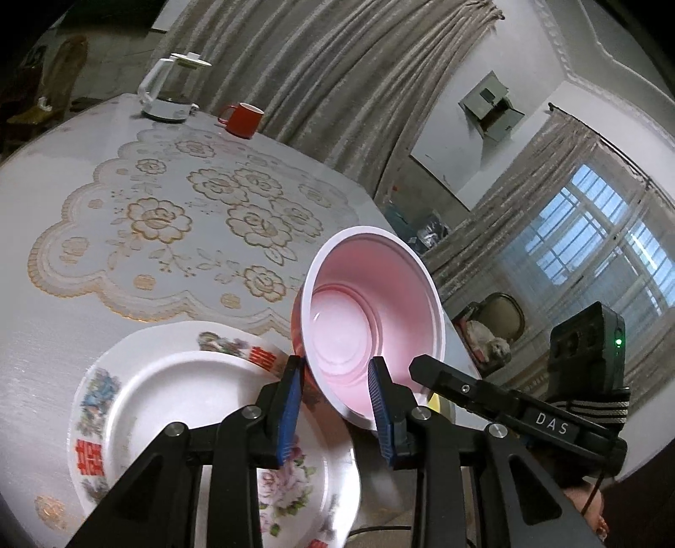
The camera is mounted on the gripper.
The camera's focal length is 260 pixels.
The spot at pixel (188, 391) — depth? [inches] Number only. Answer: 6.0
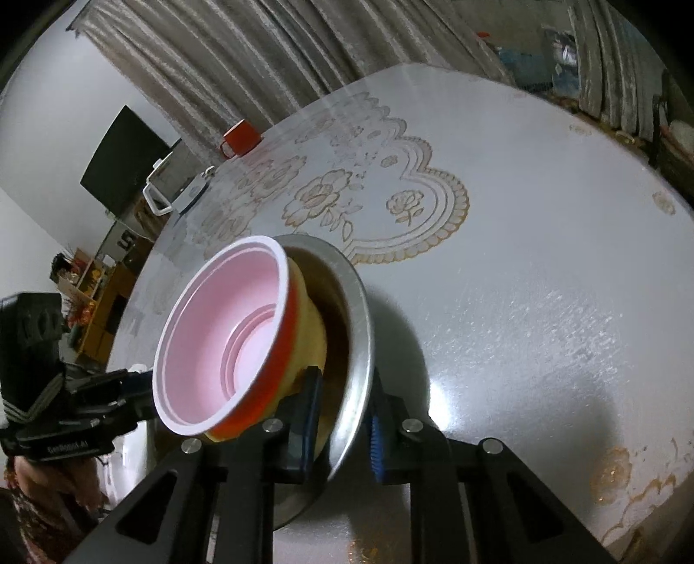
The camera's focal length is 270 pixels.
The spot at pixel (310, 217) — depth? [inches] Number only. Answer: 10.3
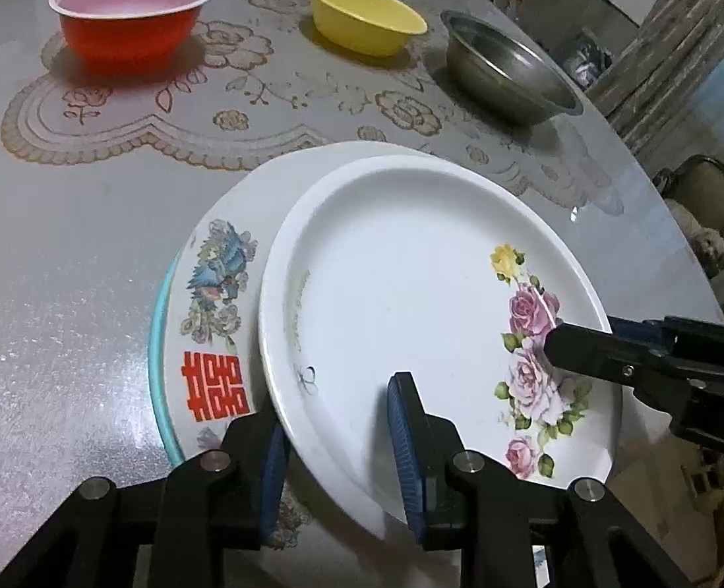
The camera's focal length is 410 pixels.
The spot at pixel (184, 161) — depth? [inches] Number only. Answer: 7.4
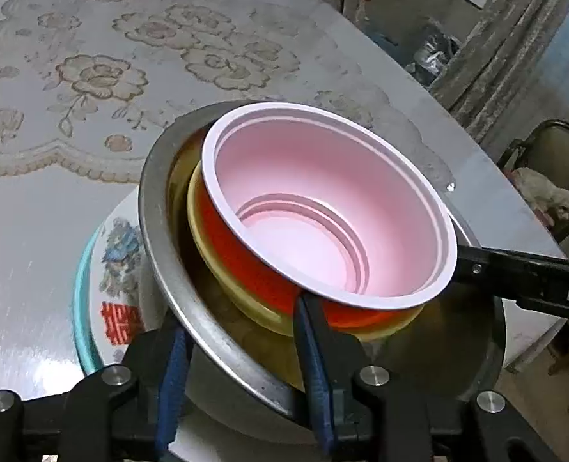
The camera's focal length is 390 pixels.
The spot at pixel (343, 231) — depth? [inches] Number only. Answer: 7.9
